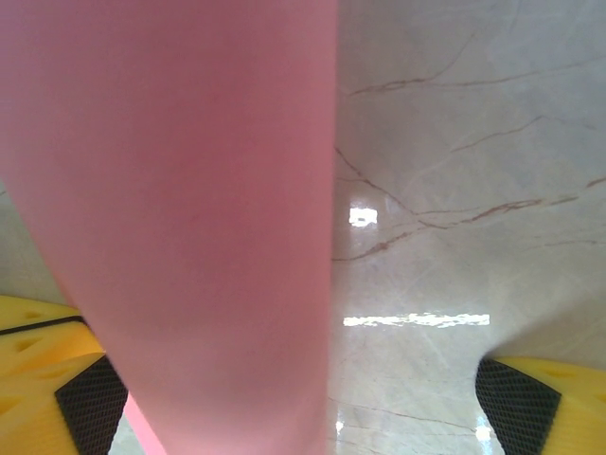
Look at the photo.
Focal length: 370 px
TCP correction for the paper at (189, 218): 2.5 cm left, 3.9 cm up
